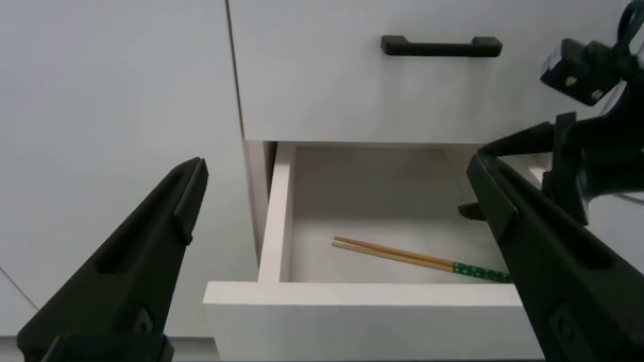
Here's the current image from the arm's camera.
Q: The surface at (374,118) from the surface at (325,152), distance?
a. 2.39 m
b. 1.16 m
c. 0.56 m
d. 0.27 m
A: d.
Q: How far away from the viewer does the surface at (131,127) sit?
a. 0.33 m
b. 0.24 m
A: a.
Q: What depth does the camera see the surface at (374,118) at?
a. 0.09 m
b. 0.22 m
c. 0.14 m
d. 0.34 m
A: d.
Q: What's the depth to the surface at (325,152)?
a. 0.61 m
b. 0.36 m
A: a.
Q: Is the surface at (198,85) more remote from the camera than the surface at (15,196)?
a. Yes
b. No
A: b.
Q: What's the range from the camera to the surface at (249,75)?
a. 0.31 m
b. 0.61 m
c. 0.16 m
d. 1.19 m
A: a.
